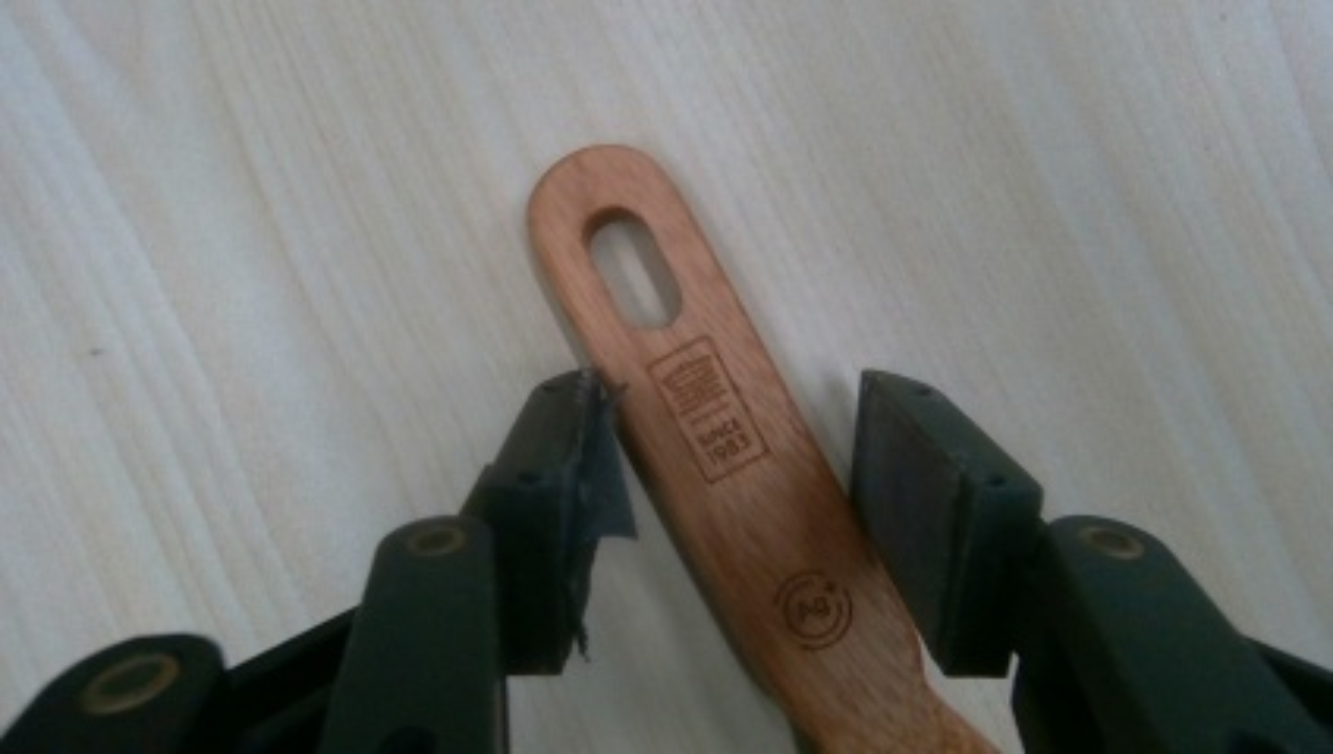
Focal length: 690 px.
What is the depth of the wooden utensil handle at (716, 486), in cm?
11.2
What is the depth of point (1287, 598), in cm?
11.7
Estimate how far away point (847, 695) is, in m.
0.11
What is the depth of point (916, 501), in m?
0.08
